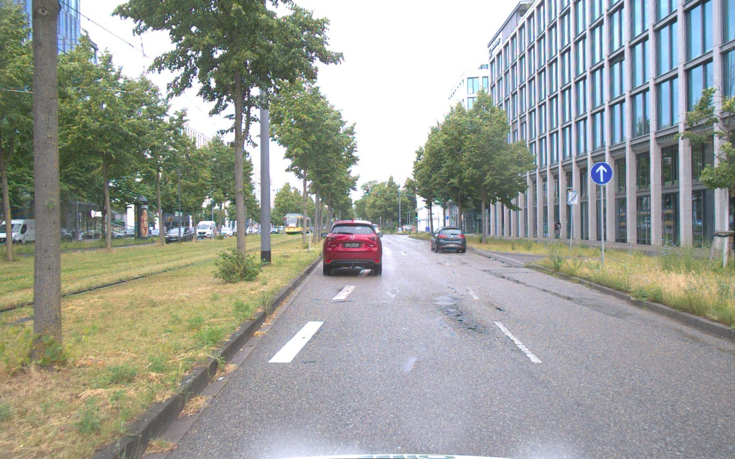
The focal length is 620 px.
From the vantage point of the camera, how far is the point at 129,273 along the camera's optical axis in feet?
60.9

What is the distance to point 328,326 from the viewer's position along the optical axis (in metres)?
9.33

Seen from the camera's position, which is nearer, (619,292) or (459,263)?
(619,292)

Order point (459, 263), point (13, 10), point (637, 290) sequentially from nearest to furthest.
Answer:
1. point (13, 10)
2. point (637, 290)
3. point (459, 263)

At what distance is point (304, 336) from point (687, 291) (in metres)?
6.66

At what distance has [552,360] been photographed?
7.10m

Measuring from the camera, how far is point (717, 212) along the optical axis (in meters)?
34.5

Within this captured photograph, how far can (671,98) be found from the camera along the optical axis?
40205mm

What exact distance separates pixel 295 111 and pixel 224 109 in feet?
59.2

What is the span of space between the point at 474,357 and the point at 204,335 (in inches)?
123

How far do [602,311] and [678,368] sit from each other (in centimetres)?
449

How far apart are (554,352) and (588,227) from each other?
48766 millimetres

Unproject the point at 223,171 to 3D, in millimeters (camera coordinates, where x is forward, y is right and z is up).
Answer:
(66030, -16060, 5481)

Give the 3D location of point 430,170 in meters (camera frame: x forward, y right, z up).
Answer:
(55.36, 5.06, 4.69)

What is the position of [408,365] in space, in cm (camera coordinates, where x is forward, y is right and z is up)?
(680, 39, -146)

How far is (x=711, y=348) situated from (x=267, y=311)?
6.40 metres

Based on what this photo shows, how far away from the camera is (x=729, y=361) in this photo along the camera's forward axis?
7.04 m

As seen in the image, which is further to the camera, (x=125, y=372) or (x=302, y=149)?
(x=302, y=149)

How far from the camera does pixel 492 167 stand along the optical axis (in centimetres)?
4354

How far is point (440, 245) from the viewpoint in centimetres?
3461

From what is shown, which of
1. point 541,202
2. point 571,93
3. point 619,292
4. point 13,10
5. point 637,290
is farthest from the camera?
point 541,202

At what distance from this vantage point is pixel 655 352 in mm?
7535

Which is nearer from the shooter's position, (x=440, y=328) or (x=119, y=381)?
(x=119, y=381)
